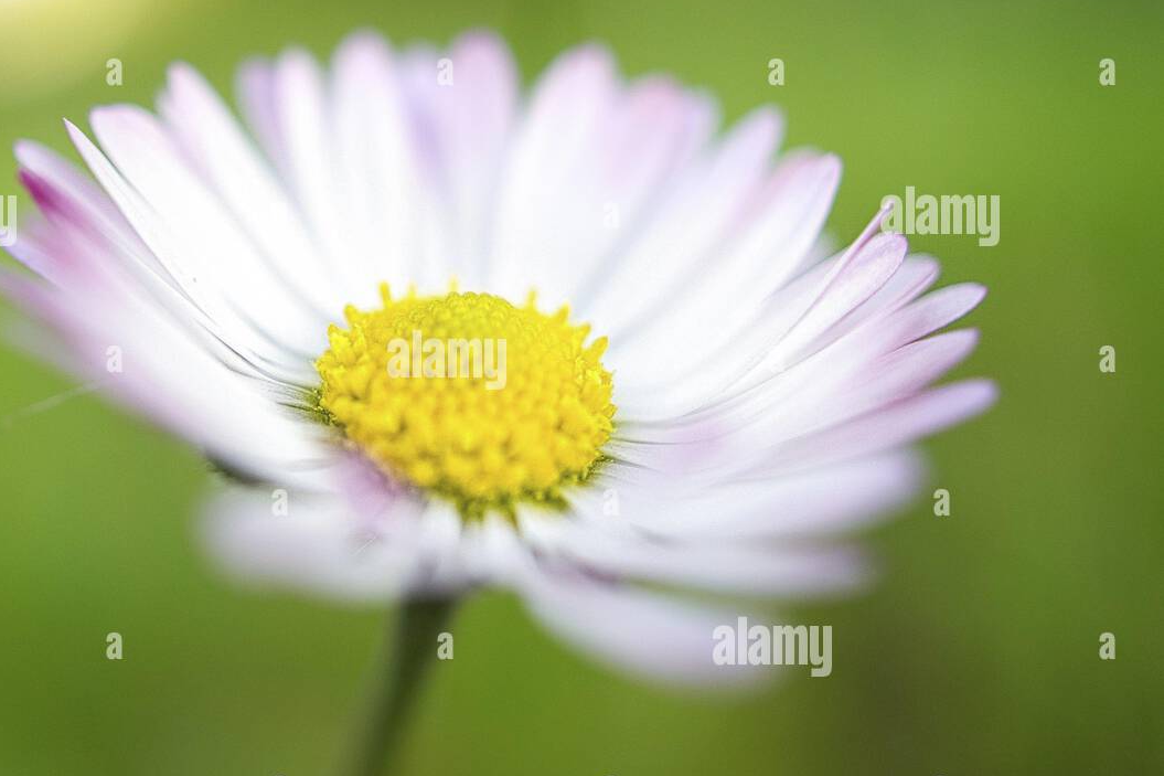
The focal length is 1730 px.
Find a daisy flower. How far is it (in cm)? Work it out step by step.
Location: (499, 335)
Edge pixels: (25, 227), (986, 406)
Apparent size = sqrt((986 - 25)**2 + (406 - 227)**2) = 978 px
Actual size ~ 2.4 cm
Depth = focal length * actual size / apparent size = 1730 * 2.4 / 978 = 4.2 cm
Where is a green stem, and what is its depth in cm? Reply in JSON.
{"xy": [388, 712], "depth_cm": 4.0}
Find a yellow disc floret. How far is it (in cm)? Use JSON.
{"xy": [469, 396], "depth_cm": 4.2}
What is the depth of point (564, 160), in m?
0.051
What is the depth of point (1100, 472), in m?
0.053
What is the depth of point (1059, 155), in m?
0.055
